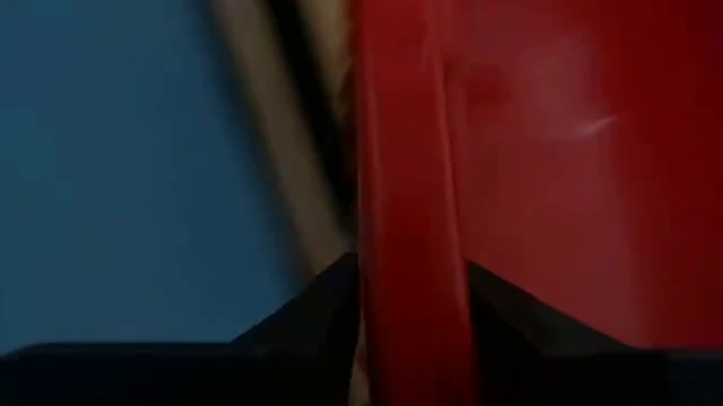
estimated depth of pixel column 88, row 224: 11 inches
camera-to-pixel column 92, row 285 distance: 11 inches
distance from camera to pixel column 116, row 208: 11 inches
deeper object, pixel column 346, row 268 vs pixel column 147, row 299: Pixel column 147, row 299
